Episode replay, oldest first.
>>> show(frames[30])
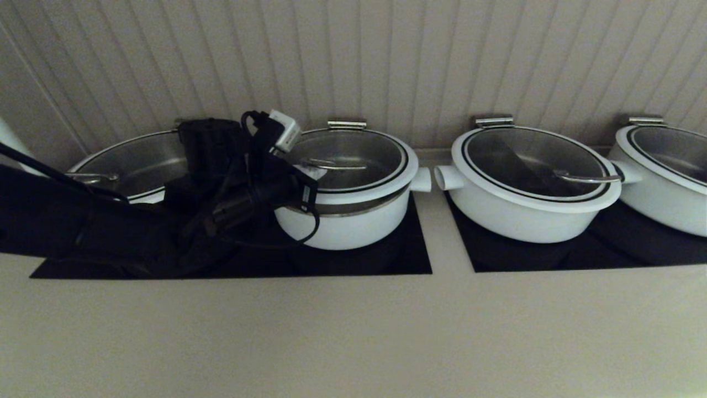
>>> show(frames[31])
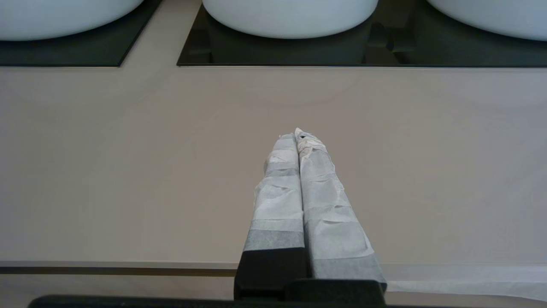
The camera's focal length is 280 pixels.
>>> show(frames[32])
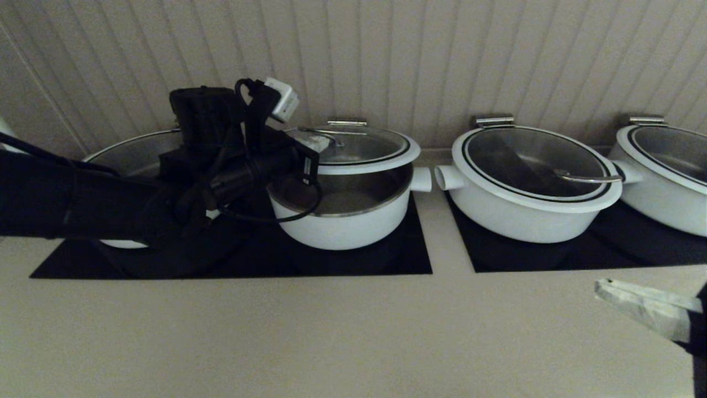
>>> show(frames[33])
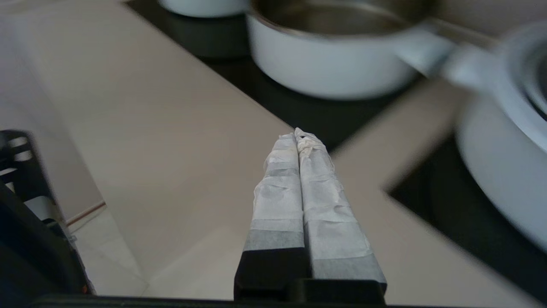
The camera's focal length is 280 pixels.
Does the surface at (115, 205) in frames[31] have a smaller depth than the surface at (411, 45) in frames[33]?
Yes
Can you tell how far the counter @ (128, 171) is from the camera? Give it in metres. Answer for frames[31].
0.263 m
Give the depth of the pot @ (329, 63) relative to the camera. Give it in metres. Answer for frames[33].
0.399 m
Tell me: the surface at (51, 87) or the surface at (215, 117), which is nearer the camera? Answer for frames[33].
The surface at (215, 117)
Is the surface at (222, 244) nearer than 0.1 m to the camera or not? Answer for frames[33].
No
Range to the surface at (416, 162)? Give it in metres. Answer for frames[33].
0.354 m
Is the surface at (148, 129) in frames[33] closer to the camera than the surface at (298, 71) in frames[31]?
No
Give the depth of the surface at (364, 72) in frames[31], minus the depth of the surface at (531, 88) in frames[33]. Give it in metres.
0.083 m
